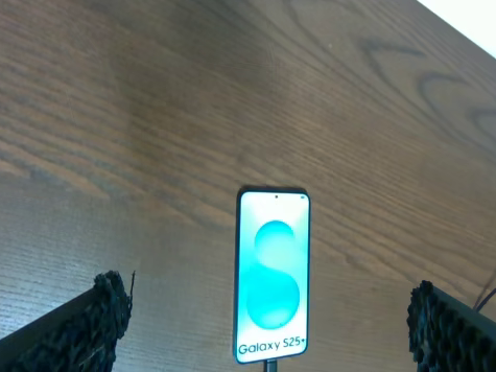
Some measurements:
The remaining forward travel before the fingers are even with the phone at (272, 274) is 18 centimeters.
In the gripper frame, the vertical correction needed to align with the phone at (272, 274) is 14 centimeters down.
